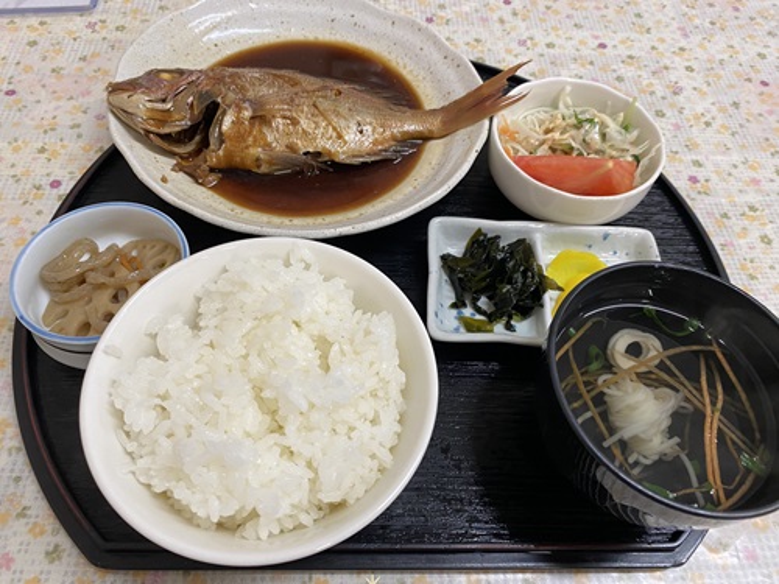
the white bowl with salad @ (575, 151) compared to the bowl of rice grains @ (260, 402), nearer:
The bowl of rice grains.
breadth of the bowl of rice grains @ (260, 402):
14 centimetres.
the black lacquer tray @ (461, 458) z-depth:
37 centimetres.
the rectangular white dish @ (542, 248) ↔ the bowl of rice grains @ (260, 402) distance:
17 centimetres.
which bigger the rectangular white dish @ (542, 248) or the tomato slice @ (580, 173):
The rectangular white dish.
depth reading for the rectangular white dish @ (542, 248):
44 centimetres.
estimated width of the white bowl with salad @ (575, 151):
9 centimetres.
